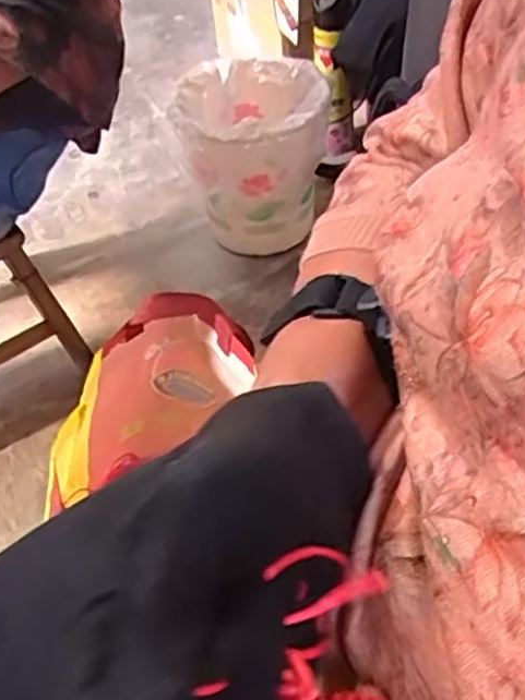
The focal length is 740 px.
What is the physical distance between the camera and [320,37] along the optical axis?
3.706 feet

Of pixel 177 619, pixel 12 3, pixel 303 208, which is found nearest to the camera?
pixel 177 619

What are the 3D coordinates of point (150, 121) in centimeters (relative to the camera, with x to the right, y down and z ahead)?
(-20.4, -41.5, 135.7)

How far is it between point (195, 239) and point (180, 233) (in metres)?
0.030

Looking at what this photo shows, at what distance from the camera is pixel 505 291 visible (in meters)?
0.206

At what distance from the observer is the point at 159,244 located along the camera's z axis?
1.201m

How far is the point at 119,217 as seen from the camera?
4.053ft

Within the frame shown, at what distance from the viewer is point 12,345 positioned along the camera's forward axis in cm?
93.0

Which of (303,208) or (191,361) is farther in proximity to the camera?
(303,208)

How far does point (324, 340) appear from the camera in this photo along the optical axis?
0.307 meters

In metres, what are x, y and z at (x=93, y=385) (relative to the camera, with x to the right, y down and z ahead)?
(-0.156, 0.033, 0.688)

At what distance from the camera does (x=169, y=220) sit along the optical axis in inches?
48.44

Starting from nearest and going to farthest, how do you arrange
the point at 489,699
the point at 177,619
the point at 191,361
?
the point at 177,619 → the point at 489,699 → the point at 191,361

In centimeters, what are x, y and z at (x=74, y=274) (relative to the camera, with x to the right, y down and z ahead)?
(-28.8, -11.7, 114.8)

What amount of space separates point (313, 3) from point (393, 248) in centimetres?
98.1

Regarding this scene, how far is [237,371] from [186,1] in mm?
1085

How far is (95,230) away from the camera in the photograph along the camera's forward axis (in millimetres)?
1227

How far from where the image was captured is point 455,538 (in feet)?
0.750

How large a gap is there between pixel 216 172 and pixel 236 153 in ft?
0.125

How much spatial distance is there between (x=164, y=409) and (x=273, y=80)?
523 mm

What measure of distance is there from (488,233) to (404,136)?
0.156 meters

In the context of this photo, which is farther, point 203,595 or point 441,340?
point 441,340
